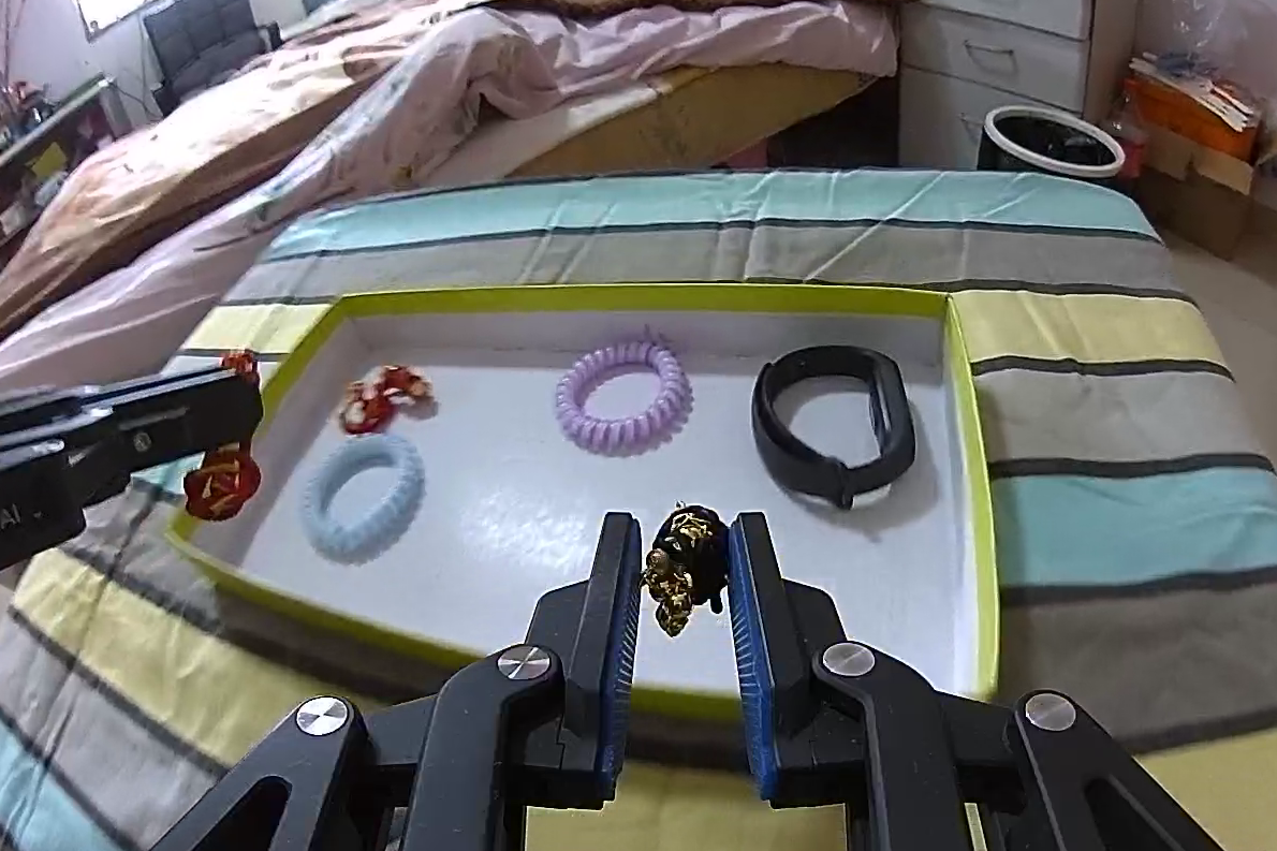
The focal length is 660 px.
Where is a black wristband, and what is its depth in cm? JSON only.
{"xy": [804, 470], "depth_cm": 20.3}
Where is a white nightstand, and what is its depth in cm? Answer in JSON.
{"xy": [1018, 19], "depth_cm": 91.2}
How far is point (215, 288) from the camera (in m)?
0.58
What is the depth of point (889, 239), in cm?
31.1
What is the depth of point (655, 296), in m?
0.26
